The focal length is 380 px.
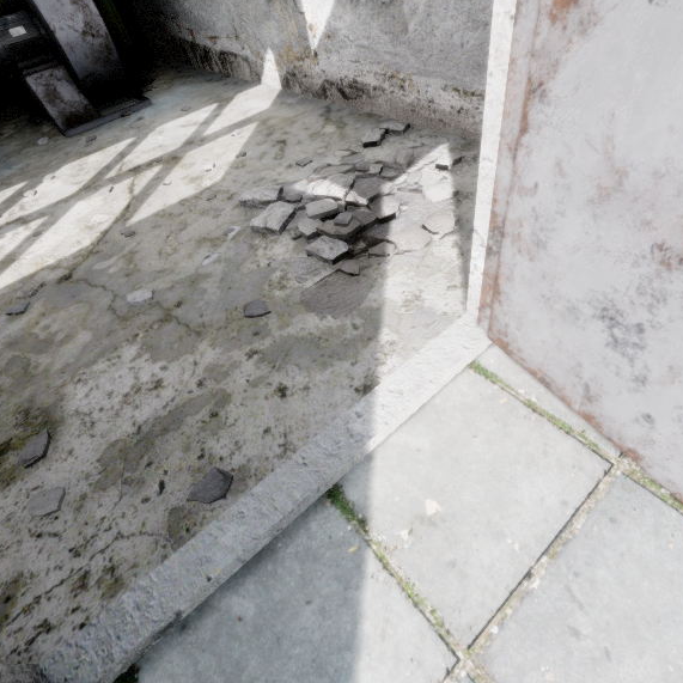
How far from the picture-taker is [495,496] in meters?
1.62

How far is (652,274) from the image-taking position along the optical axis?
1088mm

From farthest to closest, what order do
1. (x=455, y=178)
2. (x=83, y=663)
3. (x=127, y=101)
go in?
1. (x=127, y=101)
2. (x=455, y=178)
3. (x=83, y=663)

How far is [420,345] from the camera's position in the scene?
2102 millimetres

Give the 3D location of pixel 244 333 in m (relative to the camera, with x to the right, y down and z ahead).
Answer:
(-0.60, -0.05, 2.42)

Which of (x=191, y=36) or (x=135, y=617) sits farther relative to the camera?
(x=191, y=36)

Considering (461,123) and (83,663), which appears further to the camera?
(461,123)

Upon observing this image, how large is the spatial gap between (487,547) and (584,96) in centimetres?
158

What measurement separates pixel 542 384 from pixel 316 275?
1564mm

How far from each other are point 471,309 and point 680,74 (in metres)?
1.37

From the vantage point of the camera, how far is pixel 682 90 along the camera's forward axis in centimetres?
83

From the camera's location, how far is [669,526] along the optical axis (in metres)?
1.44

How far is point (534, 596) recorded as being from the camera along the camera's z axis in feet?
4.54

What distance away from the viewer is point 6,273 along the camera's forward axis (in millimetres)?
3453

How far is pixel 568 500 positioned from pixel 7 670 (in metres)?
2.14

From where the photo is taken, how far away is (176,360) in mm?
2371

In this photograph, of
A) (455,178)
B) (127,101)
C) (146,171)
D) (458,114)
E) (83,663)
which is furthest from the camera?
(127,101)

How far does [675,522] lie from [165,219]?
4054 mm

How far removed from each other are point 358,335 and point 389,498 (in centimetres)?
91

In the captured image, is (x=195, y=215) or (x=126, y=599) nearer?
(x=126, y=599)

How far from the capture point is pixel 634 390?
52.9 inches

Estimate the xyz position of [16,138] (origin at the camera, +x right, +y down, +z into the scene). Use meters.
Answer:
(-5.17, -3.24, 6.28)

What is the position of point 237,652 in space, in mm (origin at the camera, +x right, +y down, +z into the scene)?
(-386, 1163, 1457)
